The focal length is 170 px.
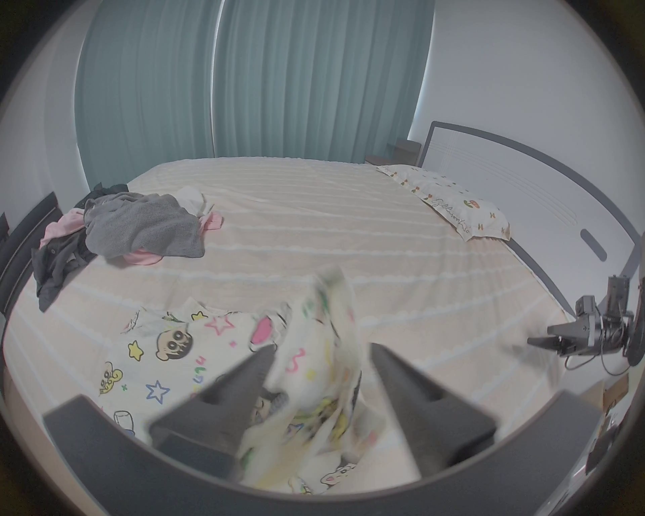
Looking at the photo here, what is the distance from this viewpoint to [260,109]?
3.275ft

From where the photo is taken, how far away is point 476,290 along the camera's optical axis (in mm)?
310

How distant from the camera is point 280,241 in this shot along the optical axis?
1.152 feet

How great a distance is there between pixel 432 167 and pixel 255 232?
1284 millimetres

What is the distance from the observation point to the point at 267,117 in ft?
3.433

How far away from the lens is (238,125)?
3.424 feet

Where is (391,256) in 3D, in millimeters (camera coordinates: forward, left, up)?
(359, -150, 4)

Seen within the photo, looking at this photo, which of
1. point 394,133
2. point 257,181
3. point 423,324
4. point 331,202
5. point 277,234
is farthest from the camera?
point 394,133

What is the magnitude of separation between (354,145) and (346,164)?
0.507 meters

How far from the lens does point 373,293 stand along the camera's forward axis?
0.913 ft

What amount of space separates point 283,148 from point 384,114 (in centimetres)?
91.7

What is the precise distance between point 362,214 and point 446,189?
48.3 centimetres

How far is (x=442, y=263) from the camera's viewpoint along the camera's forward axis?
367 mm

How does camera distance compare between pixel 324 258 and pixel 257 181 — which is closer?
pixel 324 258

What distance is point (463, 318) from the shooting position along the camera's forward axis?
254mm

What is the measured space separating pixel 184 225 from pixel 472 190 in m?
1.248

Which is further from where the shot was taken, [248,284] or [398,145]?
[398,145]

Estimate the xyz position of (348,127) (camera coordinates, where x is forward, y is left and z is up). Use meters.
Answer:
(1.203, -0.222, 1.058)

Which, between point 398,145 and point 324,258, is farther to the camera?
point 398,145

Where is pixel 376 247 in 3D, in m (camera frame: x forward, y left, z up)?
(0.378, -0.121, 0.025)

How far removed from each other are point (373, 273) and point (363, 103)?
1.502 metres

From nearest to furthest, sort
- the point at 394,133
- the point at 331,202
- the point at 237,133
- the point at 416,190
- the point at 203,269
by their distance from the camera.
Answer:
1. the point at 203,269
2. the point at 331,202
3. the point at 416,190
4. the point at 237,133
5. the point at 394,133

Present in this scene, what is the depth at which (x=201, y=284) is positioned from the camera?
244 mm
